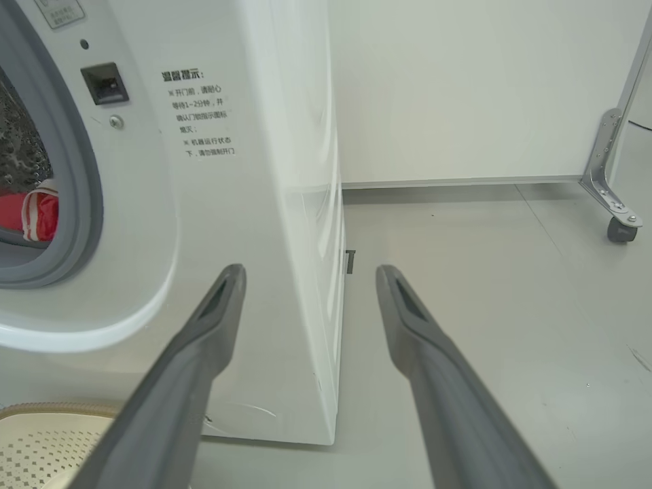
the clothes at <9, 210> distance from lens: 32.7 cm
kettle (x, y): Not in frame
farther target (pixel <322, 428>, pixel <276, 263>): Pixel <322, 428>
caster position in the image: <620, 231>
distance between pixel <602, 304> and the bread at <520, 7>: No bread in view
